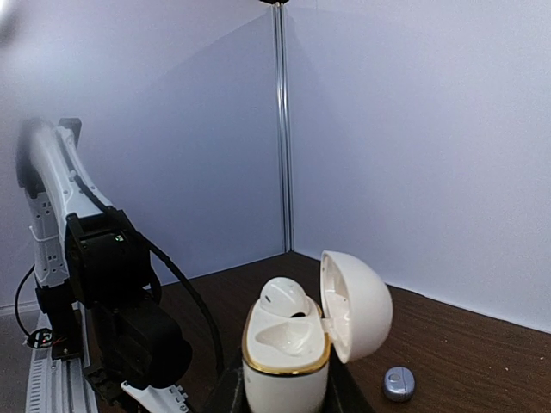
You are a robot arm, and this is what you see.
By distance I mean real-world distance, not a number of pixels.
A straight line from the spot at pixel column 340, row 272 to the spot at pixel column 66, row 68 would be 0.85 meters long.
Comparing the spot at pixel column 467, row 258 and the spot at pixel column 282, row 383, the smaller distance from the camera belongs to the spot at pixel column 282, row 383.
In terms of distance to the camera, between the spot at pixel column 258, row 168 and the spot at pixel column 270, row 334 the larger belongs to the spot at pixel column 258, row 168.
